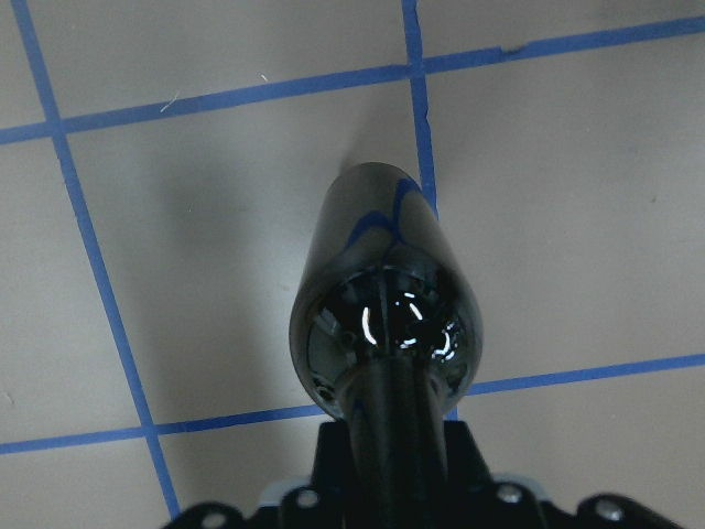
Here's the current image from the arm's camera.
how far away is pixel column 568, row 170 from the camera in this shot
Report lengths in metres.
~0.343 metres
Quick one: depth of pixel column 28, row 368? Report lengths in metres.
~0.392 metres
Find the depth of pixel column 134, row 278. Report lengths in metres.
~0.369 metres
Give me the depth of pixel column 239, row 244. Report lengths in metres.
~0.360 metres
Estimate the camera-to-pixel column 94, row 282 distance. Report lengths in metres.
~0.370 metres
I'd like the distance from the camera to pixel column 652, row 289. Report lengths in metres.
~0.368 metres
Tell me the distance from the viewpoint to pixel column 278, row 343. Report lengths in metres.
~0.384 metres
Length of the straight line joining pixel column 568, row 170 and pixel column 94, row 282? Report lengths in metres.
~0.344 metres
